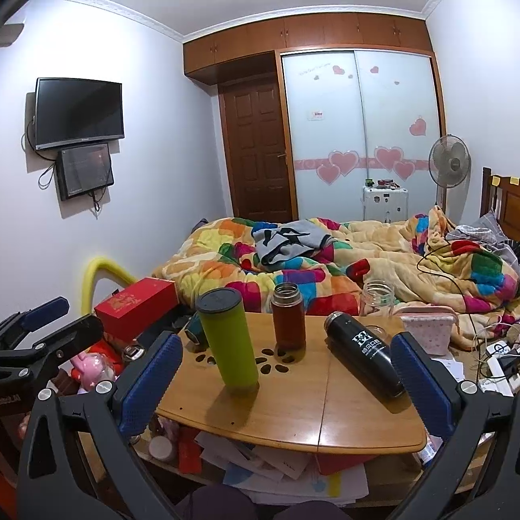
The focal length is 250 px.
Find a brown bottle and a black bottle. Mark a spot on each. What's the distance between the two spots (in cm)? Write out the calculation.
Brown bottle: at (288, 315), depth ≈ 43.8 cm
Black bottle: at (353, 340), depth ≈ 40.5 cm
Gap in the image plane ≈ 11.9 cm
Depth gap = 43.8 − 40.5 = 3.3 cm
Total distance = √(gap in the image plane² + depth gap²) = √(11.9² + 3.3²) = 12.3 cm
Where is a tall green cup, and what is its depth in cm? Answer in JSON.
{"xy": [219, 307], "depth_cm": 30.5}
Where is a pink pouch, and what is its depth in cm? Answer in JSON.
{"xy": [430, 324], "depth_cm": 57.7}
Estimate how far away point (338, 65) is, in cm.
172.1
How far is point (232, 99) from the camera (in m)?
2.57
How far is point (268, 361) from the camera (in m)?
0.45
